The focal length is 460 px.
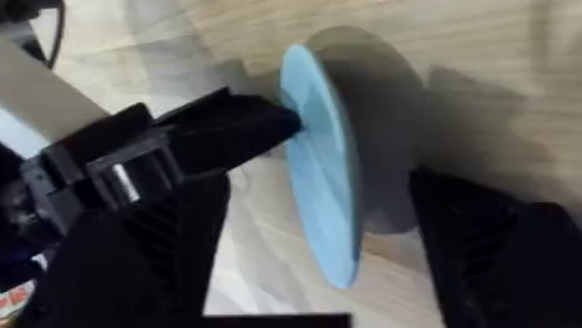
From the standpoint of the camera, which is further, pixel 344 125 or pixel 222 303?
pixel 222 303

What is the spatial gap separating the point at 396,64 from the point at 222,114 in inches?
3.99

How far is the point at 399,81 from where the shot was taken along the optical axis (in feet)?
0.622

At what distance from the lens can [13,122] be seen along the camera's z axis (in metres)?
0.252

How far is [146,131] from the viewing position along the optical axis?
0.252 metres

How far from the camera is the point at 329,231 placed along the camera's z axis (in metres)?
0.209

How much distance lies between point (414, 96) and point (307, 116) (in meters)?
0.058

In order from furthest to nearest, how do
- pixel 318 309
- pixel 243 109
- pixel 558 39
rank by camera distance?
pixel 318 309 > pixel 243 109 > pixel 558 39

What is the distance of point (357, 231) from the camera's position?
0.540 ft

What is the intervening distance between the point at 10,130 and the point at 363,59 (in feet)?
0.634

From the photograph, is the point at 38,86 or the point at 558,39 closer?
the point at 558,39

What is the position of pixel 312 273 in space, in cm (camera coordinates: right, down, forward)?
(1.6, 7.9, 33.1)

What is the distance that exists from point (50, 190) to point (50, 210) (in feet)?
0.036

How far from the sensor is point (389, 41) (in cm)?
18.5

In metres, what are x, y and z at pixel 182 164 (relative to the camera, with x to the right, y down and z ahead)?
(-0.051, 0.000, 0.218)

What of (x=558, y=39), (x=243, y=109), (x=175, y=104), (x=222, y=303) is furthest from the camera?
(x=222, y=303)

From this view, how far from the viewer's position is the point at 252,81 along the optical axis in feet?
0.916

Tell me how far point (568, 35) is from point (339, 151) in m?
0.082

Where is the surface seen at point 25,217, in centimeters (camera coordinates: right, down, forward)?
(-15.2, 3.1, 27.2)

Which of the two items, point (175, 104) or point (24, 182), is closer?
point (24, 182)

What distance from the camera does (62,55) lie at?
615 mm

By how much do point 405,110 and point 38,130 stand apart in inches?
7.64

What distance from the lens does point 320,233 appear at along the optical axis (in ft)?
0.747
